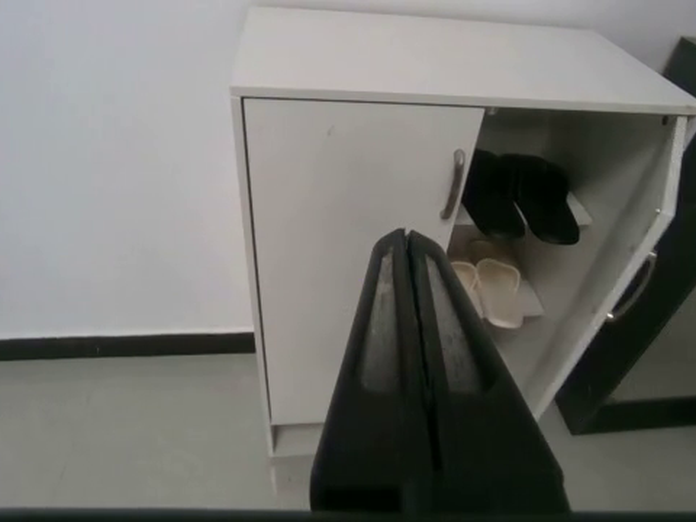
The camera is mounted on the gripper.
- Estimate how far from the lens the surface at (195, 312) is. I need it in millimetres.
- about 1046 mm
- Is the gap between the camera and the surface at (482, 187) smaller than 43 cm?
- no
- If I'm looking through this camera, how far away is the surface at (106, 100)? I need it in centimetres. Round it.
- about 73 cm
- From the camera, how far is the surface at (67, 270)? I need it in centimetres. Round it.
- about 94 cm
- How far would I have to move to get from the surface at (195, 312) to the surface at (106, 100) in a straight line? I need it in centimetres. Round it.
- about 47 cm
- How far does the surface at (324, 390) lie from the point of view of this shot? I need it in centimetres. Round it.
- about 80 cm
